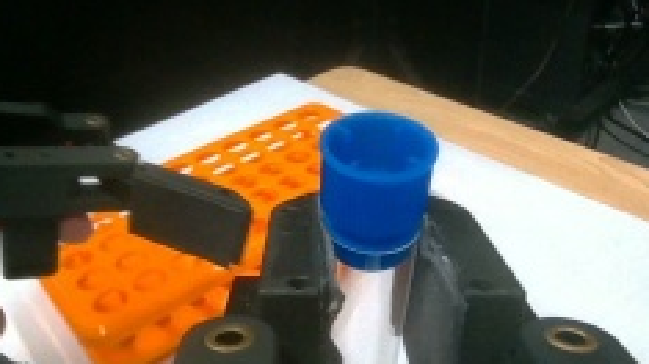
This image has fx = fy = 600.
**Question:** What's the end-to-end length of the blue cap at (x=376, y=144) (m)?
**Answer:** Around 0.019 m long.

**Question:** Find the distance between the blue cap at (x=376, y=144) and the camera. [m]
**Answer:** It's 0.072 m away.

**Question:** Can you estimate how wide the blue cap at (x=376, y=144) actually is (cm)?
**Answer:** Just about 1.2 cm.

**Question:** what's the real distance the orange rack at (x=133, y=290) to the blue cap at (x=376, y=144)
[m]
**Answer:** Roughly 0.260 m in a straight line.

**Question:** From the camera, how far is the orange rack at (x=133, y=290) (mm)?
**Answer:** Close to 309 mm.

